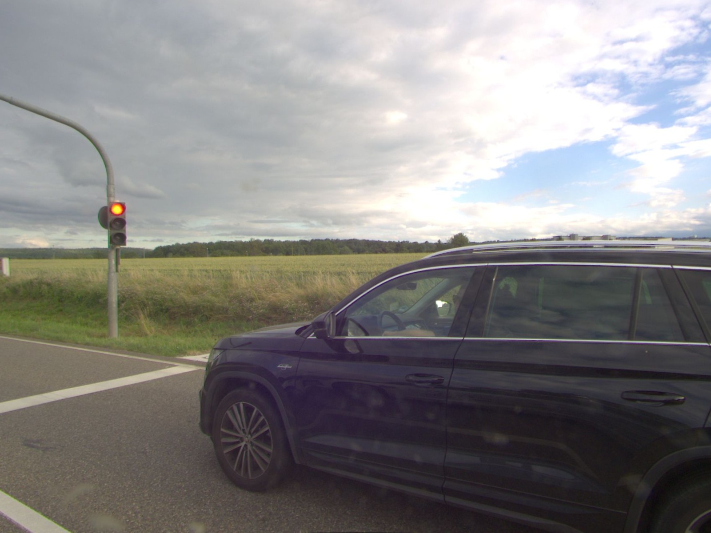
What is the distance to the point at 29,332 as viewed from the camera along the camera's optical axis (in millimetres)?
12156

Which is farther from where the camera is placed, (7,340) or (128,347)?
(7,340)

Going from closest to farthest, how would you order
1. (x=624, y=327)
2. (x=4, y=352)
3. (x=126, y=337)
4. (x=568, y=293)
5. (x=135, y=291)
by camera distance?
(x=624, y=327)
(x=568, y=293)
(x=4, y=352)
(x=126, y=337)
(x=135, y=291)

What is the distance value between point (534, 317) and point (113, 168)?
12.2 metres

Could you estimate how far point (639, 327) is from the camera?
78.2 inches

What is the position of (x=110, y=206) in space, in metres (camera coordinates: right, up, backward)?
(-6.40, 1.49, -11.43)

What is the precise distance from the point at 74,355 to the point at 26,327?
19.9 feet

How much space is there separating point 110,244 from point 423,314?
10231 mm

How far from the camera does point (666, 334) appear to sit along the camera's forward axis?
1.97m

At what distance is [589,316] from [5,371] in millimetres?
8553

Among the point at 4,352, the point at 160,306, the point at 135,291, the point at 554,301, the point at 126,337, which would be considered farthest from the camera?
the point at 135,291

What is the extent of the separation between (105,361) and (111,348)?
1776mm

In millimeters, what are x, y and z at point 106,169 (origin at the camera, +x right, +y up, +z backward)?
(-6470, 2432, -11404)

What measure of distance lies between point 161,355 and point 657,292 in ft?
27.5

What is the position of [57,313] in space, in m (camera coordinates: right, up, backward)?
(-12.49, -1.90, -18.27)

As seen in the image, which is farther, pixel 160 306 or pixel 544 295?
pixel 160 306

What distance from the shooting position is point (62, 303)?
63.6 ft

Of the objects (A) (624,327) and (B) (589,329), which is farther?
(B) (589,329)

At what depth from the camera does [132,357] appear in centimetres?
823

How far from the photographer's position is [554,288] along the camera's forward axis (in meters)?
2.25

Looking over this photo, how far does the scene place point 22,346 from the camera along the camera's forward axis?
31.3 feet

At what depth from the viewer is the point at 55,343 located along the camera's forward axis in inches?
399

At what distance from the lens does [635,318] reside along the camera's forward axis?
226 centimetres
